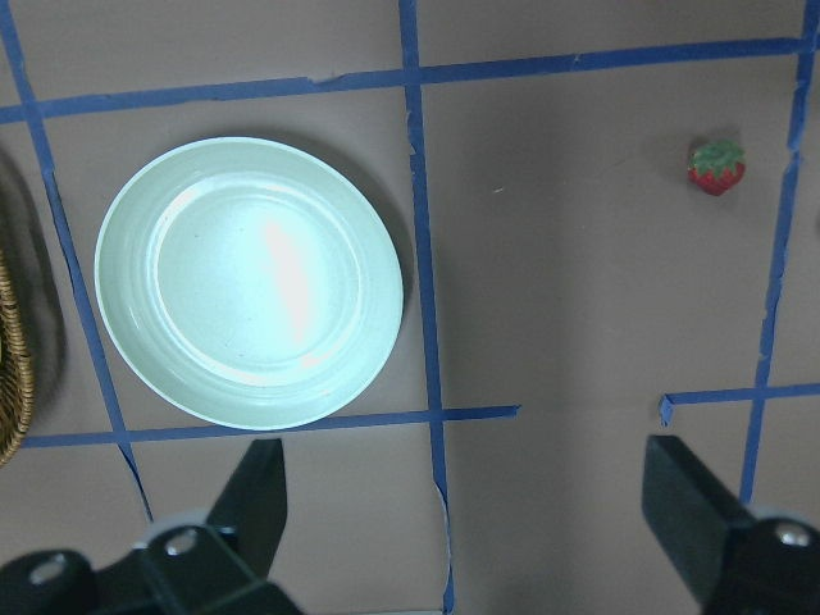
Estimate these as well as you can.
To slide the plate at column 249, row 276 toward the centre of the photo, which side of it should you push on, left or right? Left.
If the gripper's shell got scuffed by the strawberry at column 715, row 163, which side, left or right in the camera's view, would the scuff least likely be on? Left.
